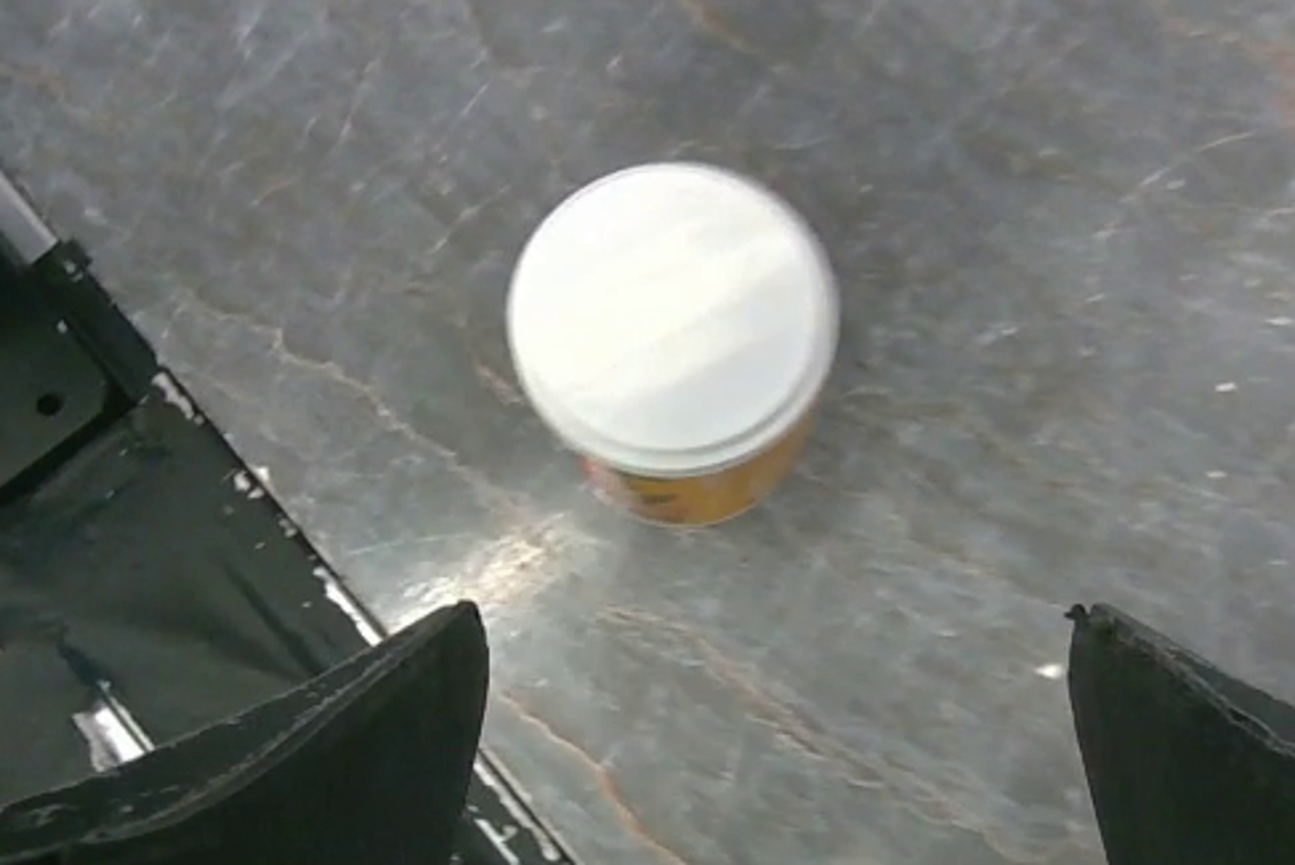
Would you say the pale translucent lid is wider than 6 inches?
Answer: No
